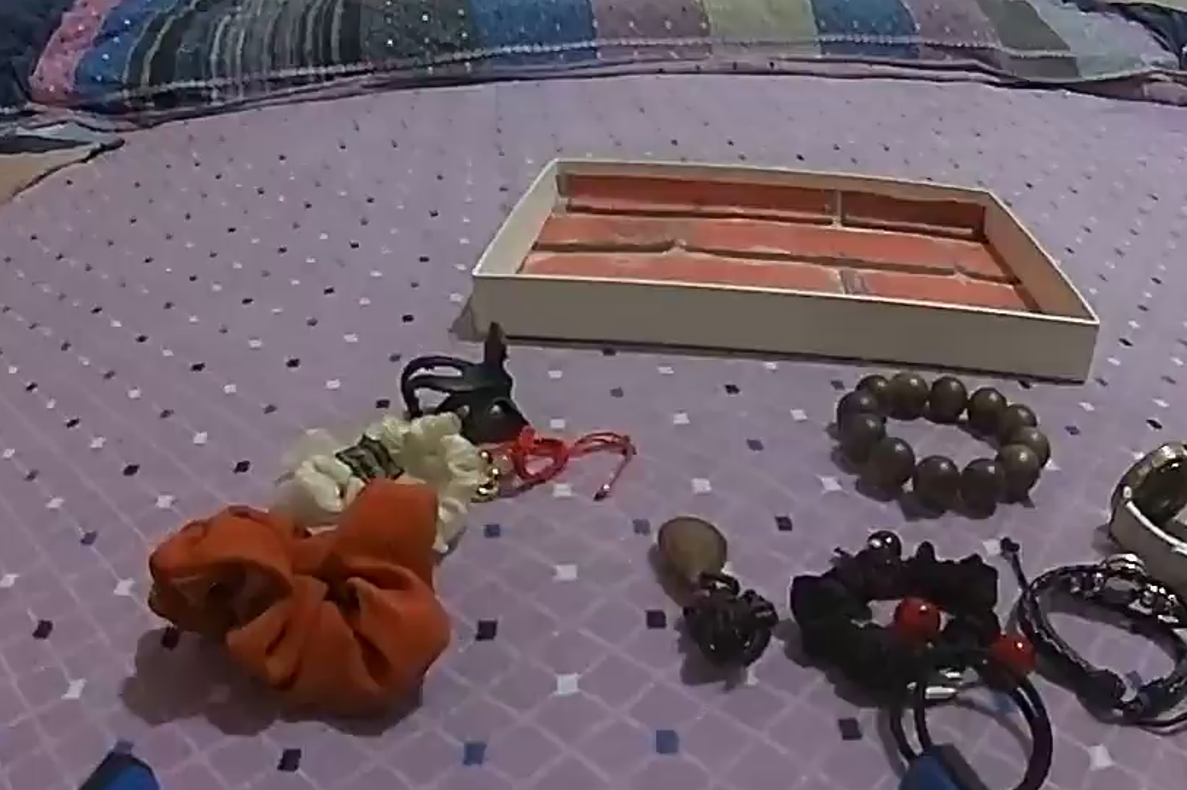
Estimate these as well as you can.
**If the orange scrunchie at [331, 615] and the watch swapped places, would the orange scrunchie end up farther right in the picture?**
yes

**Which side of the watch would I tap, right or left as seen in the image, to move it closer to the orange scrunchie?**
right

